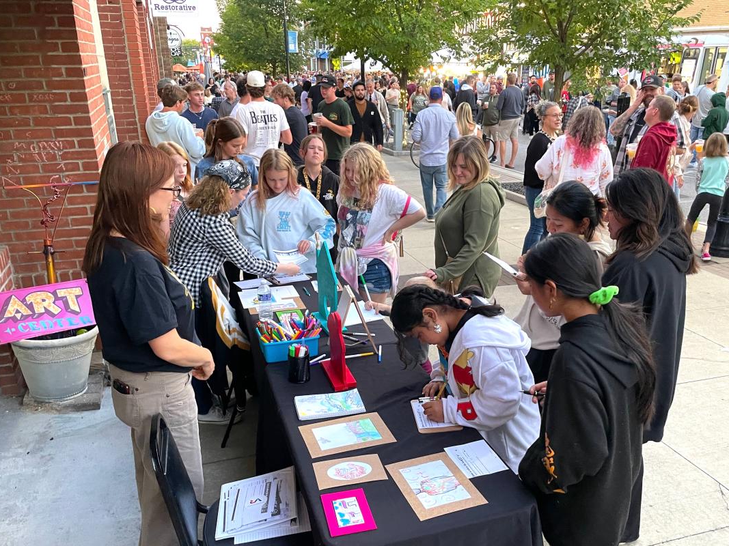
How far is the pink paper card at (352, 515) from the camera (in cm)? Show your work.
Opposite edges: (325, 516), (370, 507)
Physical size ≈ 16.0 cm
Apparent size = √((370 − 325)² + (516 − 507)²) = 46 px
Focal length ≈ 630 px
Distance = focal length × physical size ÷ apparent size = 630 × 16.0 ÷ 46 = 219.1 cm
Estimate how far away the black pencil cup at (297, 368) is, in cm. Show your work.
Opposite edges: (306, 348), (307, 382)
Physical size ≈ 16.9 cm
Apparent size = √((307 − 306)² + (382 − 348)²) = 34 px
Distance = focal length × physical size ÷ apparent size = 630 × 16.9 ÷ 34 = 313.1 cm
